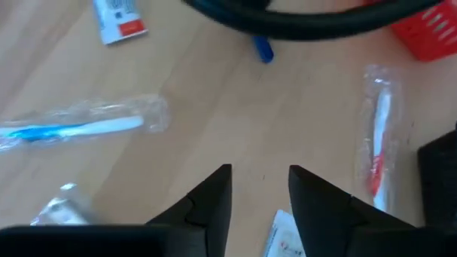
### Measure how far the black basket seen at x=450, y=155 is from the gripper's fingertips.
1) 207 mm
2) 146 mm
2)

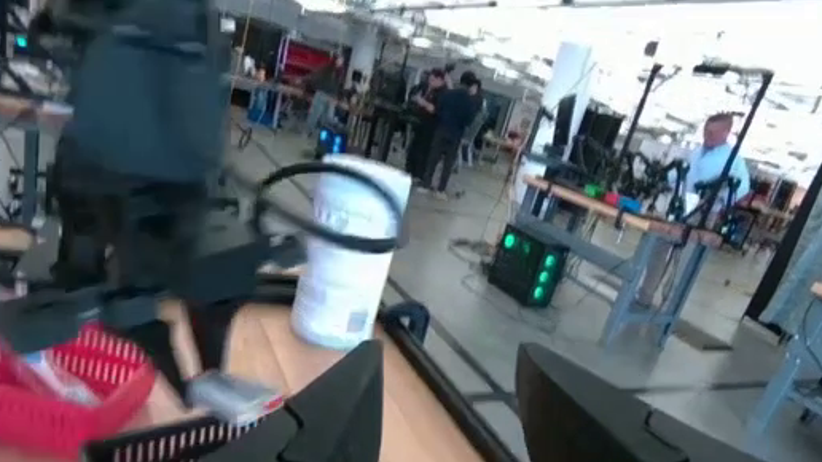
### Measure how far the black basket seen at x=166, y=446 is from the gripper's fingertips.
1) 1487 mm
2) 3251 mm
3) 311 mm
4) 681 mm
3)

